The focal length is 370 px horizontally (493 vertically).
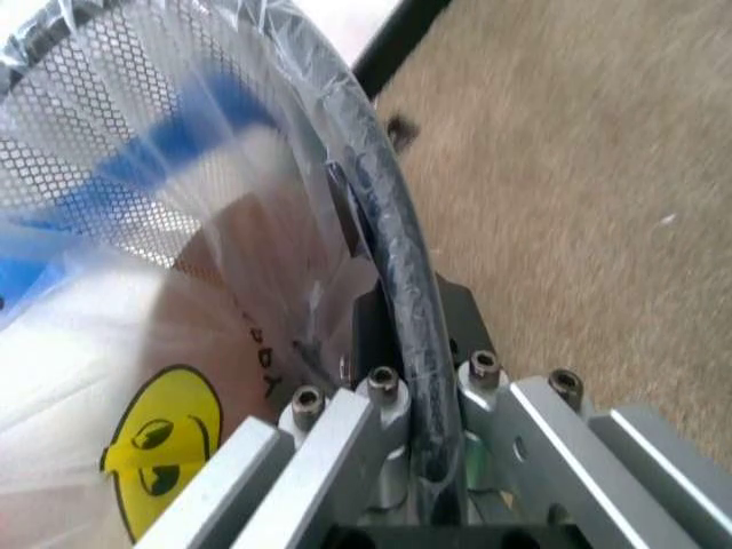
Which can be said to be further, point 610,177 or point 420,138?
point 420,138

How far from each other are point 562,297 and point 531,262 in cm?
3.8

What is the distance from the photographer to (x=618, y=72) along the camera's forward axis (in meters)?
0.34

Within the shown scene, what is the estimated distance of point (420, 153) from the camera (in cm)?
45.4

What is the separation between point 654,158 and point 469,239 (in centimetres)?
16.6

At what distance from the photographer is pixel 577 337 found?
32.5 centimetres

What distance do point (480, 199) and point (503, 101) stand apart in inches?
3.33

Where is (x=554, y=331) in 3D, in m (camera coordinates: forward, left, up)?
(0.337, -0.175, -0.036)

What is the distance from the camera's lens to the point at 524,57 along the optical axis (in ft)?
1.29

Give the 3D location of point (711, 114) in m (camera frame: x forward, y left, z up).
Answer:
(0.293, -0.280, 0.098)

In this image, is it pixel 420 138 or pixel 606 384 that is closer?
pixel 606 384

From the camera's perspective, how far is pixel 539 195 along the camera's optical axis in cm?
36.4

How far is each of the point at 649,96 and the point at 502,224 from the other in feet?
0.48

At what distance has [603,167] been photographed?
33.4cm

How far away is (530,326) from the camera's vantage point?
13.78 inches

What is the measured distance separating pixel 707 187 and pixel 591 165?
3.23 inches

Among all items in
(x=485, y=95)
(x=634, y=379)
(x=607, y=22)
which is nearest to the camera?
(x=634, y=379)

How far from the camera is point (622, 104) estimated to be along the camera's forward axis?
0.33m

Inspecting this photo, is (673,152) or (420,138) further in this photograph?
(420,138)

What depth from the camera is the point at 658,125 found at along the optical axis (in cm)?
31.4

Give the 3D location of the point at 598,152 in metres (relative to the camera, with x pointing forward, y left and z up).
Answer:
(0.339, -0.218, 0.087)

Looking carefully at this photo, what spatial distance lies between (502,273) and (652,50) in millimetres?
194

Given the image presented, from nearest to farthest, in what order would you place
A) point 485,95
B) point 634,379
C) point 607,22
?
1. point 634,379
2. point 607,22
3. point 485,95
